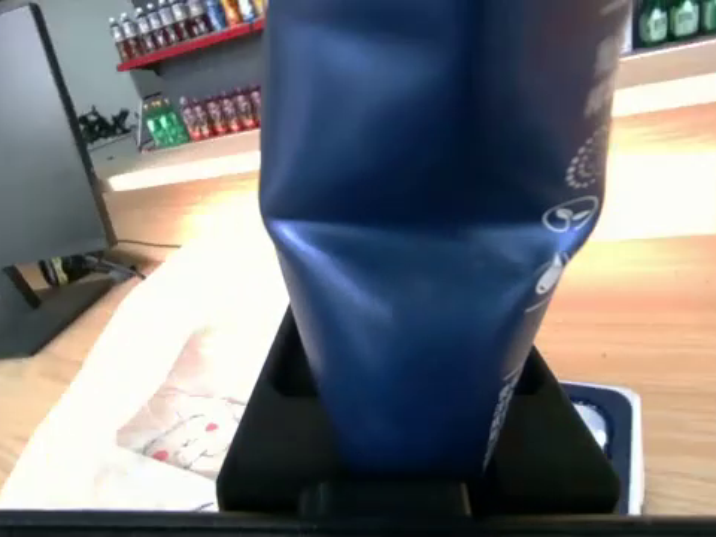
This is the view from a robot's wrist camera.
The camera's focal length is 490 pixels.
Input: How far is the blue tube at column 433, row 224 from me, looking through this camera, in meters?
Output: 0.050 meters
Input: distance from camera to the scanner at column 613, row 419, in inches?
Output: 9.4 inches
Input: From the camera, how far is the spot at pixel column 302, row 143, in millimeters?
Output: 49 millimeters
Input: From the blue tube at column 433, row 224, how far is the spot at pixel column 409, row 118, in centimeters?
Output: 1.1 centimeters
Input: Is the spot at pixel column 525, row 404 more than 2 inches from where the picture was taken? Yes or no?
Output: yes
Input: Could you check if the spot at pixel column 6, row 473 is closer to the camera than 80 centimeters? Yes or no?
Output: yes
